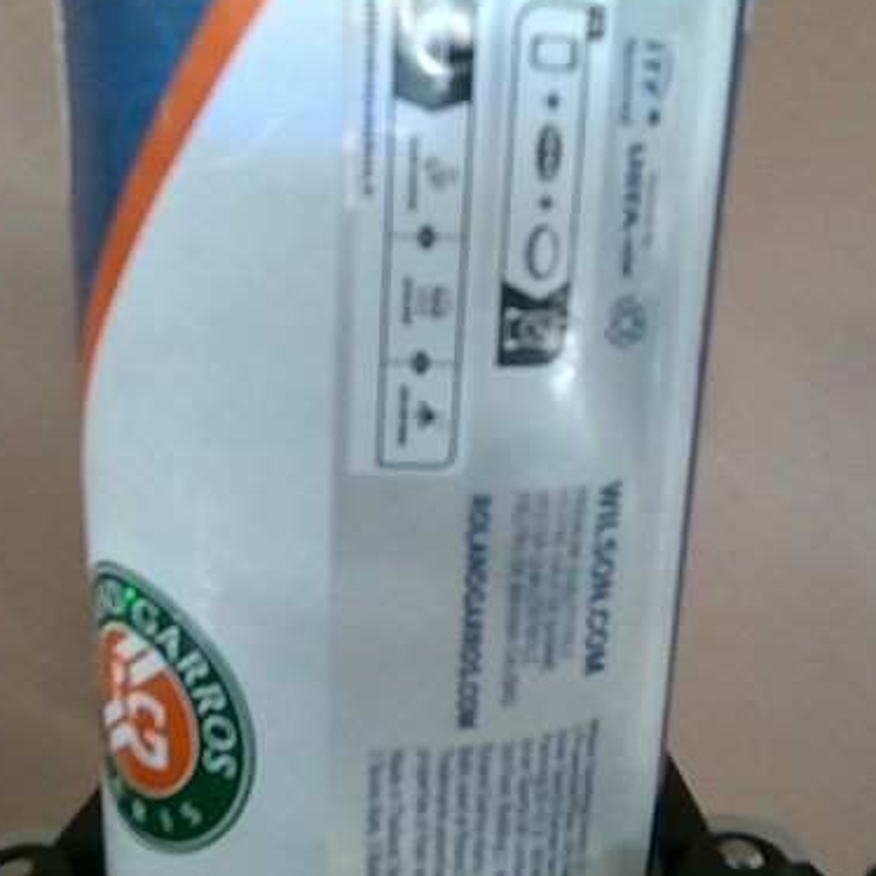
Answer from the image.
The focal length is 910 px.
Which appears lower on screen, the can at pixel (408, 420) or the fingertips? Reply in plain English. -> In the photo, the fingertips appear lower than the can at pixel (408, 420).
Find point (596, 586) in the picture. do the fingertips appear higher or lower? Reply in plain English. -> In the picture, the fingertips appear lower than point (596, 586).
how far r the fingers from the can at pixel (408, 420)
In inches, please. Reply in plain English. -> Measured from the fingertips, the can at pixel (408, 420) is 4.1 in away.
